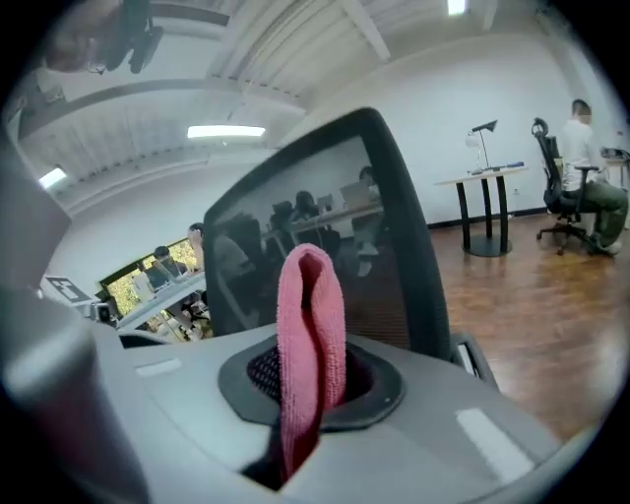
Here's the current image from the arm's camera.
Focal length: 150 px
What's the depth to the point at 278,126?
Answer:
The point at 278,126 sits about 2.646 m away.
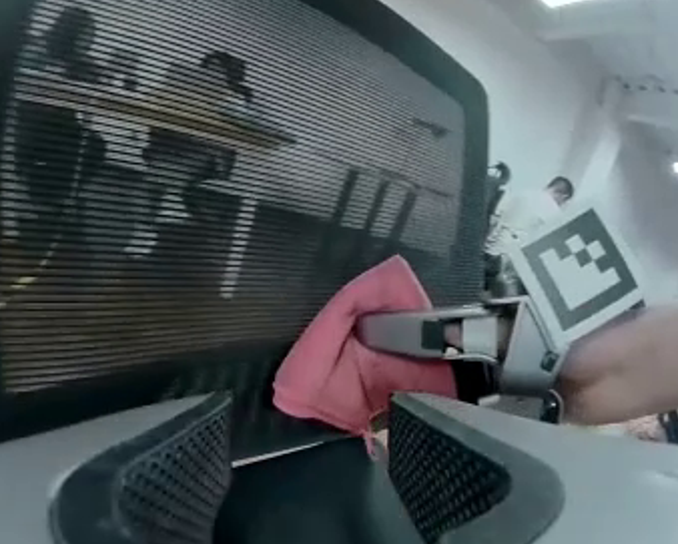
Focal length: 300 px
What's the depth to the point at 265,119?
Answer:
The point at 265,119 sits about 0.213 m away.
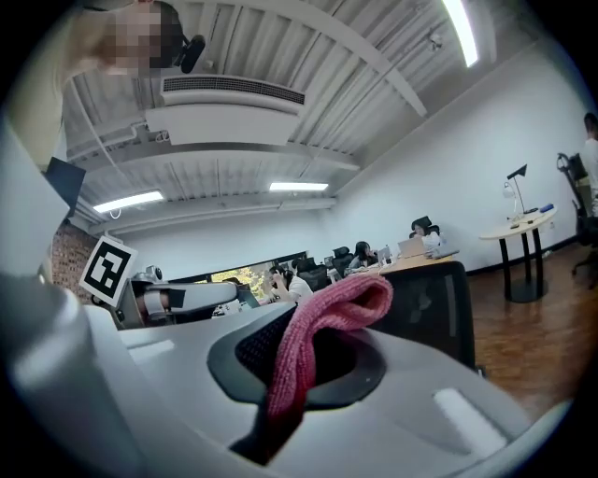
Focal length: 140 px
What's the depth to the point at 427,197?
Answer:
The point at 427,197 sits about 1.827 m away.
